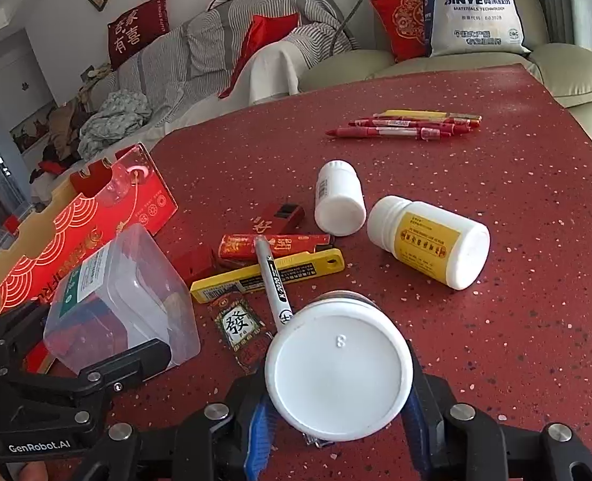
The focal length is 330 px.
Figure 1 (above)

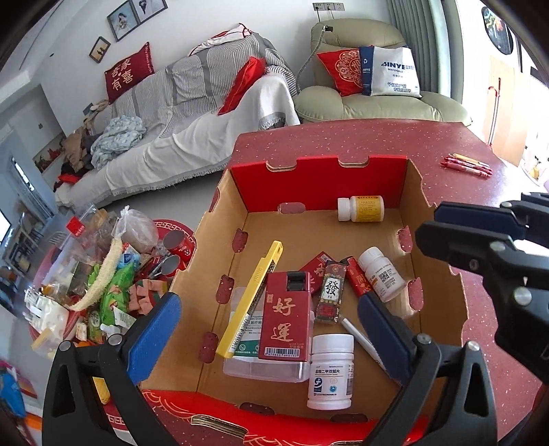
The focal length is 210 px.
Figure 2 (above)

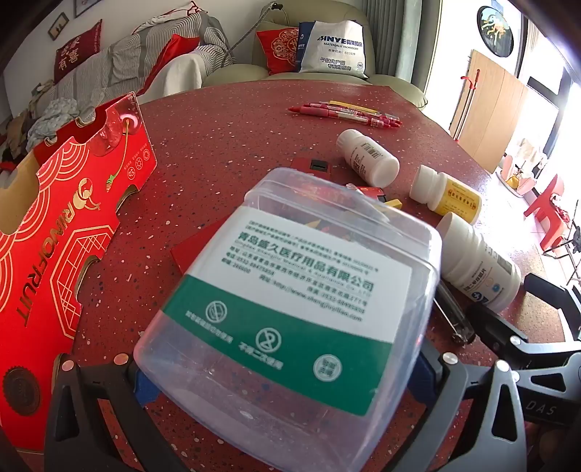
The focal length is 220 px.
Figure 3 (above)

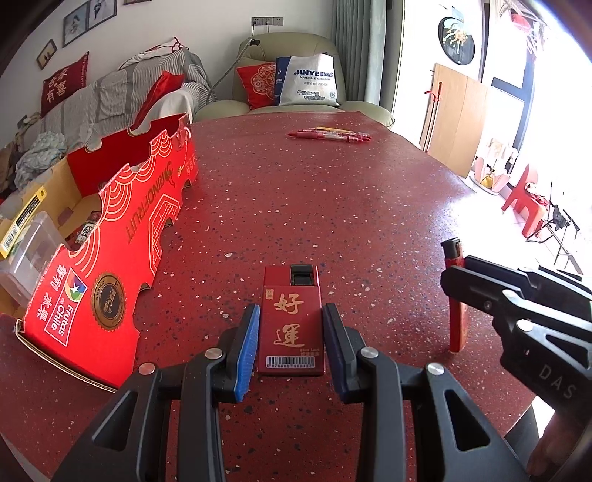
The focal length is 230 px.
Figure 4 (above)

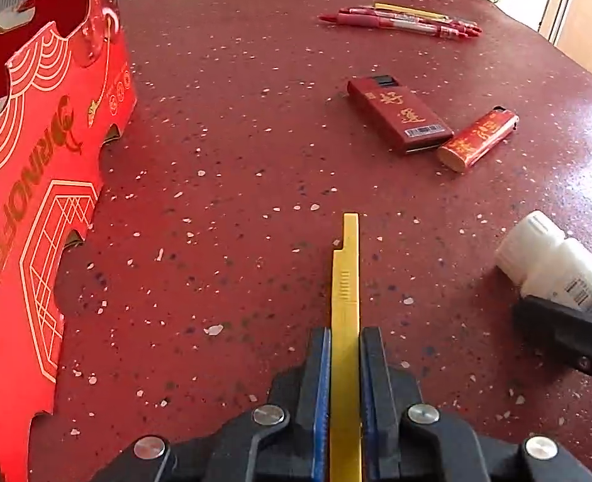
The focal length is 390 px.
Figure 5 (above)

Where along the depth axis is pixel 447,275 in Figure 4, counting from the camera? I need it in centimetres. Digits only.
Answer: 10.9
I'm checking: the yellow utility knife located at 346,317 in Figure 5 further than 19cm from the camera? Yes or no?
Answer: no
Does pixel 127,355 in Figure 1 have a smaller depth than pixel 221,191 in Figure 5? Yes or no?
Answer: yes
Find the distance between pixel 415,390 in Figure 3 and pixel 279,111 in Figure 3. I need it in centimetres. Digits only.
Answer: 39.0
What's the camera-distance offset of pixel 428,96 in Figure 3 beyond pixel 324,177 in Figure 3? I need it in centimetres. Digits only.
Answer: 70.1
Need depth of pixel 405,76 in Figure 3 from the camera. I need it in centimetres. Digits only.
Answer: 86.8
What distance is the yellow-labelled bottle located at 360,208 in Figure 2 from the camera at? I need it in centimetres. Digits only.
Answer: 24.8
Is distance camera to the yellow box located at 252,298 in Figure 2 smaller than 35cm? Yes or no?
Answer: yes
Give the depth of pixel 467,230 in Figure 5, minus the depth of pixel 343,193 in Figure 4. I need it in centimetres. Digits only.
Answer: -8.8
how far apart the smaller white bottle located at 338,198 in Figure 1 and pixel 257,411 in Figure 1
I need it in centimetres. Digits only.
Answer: 14.5
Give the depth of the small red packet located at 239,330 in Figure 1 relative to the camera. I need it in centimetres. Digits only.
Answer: 17.5
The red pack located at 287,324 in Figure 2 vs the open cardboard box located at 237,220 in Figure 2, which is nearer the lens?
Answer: red pack
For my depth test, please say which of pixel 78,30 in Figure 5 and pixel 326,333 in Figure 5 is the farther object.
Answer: pixel 78,30 in Figure 5
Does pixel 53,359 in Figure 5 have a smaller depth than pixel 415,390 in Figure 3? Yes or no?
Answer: no
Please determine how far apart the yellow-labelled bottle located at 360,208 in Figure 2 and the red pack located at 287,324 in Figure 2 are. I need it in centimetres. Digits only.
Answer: 18.0
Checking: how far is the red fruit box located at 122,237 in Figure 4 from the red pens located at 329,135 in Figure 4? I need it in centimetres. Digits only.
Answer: 37.9
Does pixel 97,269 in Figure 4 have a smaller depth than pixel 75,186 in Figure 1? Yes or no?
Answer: yes
